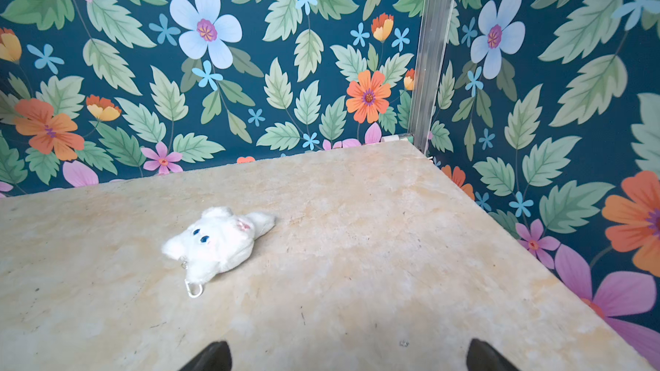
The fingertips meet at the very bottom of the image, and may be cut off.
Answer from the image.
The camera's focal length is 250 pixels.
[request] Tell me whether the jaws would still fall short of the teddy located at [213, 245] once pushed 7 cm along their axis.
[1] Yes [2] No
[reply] [1] Yes
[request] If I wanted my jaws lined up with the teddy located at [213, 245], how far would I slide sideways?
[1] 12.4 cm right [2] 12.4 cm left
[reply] [2] 12.4 cm left
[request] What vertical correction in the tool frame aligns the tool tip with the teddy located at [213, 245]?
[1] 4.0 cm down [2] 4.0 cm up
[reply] [1] 4.0 cm down
